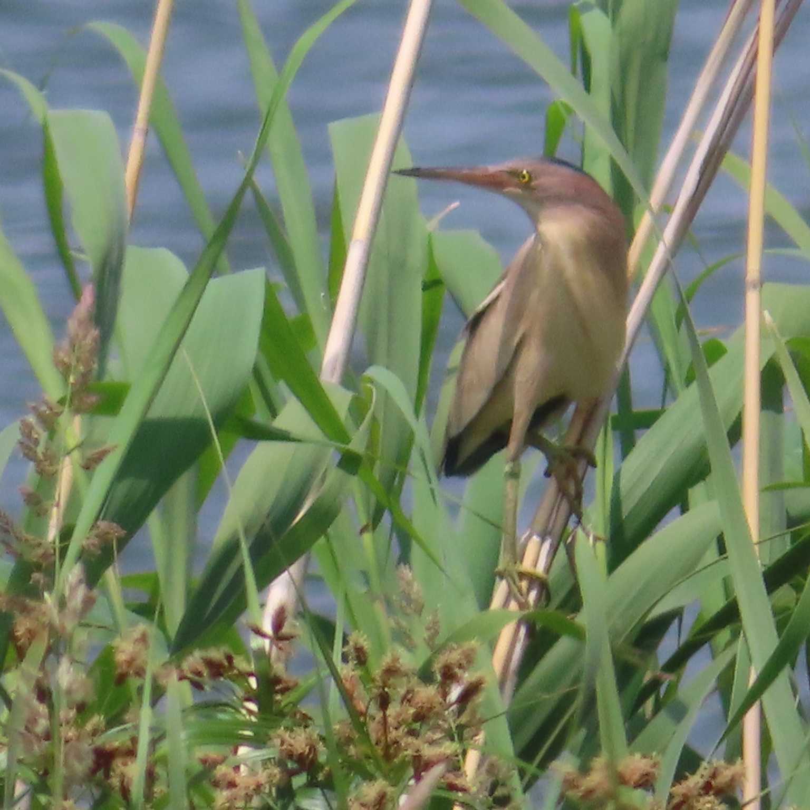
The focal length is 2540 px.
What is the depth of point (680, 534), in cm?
124.4
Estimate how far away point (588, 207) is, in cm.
143.2
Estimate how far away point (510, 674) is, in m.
1.256
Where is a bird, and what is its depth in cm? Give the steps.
Location: (539, 326)
Endpoints: (510, 586), (565, 161)
Apparent span = sqrt((565 - 510)^2 + (586 - 161)^2) = 429 px
Physical span ≈ 24.7 cm
Depth = focal length * physical span / apparent span = 2540 * 24.7 / 429 = 146.2 cm
